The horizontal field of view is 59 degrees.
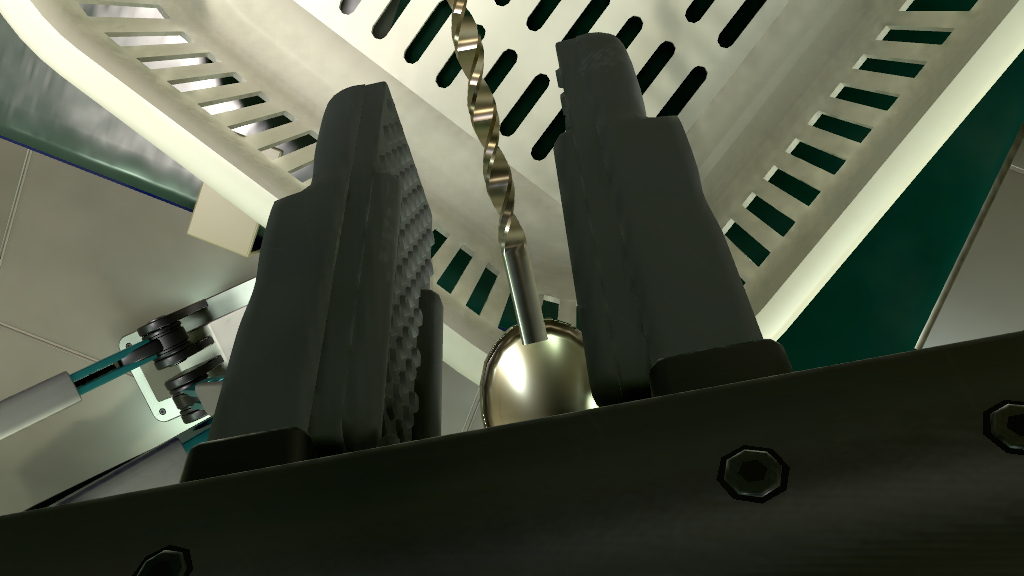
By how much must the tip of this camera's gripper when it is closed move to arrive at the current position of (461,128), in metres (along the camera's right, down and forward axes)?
(-0.012, -0.024, 0.130)

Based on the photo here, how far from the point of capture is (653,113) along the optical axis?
0.277m

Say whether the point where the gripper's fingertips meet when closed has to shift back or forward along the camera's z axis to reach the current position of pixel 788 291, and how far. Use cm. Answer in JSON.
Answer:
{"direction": "forward", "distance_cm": 6.6}

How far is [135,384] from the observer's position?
110.8 cm

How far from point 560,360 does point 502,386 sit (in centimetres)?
1.2

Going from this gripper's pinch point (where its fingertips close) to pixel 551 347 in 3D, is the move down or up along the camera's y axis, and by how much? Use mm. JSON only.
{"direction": "down", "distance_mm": 37}

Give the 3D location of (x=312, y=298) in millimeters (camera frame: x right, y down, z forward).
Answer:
(-23, 1, 103)

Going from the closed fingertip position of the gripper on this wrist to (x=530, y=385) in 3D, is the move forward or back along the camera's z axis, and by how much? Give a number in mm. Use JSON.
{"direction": "forward", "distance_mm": 19}

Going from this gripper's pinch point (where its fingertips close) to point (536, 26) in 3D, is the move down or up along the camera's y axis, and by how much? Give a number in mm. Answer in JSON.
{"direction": "up", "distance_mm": 55}

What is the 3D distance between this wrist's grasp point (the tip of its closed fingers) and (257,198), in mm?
93

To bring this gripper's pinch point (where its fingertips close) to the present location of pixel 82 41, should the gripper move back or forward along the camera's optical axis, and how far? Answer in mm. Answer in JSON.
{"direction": "forward", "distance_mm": 70}

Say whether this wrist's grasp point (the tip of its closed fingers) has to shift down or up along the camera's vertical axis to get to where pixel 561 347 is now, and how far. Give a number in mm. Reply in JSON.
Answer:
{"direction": "down", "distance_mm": 37}

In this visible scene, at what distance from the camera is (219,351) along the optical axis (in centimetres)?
104.0

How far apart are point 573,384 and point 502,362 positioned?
0.57 inches

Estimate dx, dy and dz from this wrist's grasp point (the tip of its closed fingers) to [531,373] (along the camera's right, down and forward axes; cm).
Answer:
(0.7, 4.2, 1.8)

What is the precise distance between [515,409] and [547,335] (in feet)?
0.052

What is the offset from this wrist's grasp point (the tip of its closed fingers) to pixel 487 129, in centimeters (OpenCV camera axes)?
(-0.1, -0.2, 0.8)

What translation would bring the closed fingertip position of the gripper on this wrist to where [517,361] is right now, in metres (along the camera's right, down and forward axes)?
(0.005, 0.040, 0.017)

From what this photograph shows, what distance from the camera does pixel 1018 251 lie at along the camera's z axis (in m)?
1.009

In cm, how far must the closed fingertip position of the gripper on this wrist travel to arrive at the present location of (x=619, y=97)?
3.4
